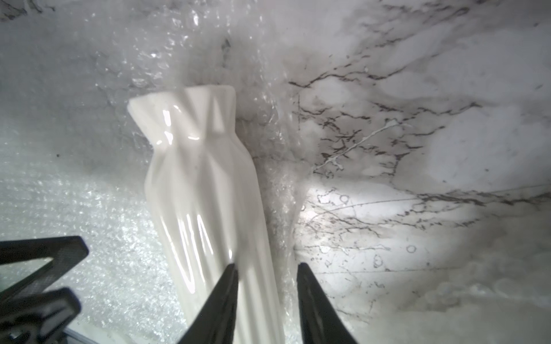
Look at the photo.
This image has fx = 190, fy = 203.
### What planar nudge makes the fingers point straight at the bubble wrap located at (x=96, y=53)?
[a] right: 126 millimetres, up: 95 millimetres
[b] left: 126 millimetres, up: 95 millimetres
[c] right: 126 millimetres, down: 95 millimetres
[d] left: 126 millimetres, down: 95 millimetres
b

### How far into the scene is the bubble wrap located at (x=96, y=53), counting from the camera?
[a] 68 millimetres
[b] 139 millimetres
b

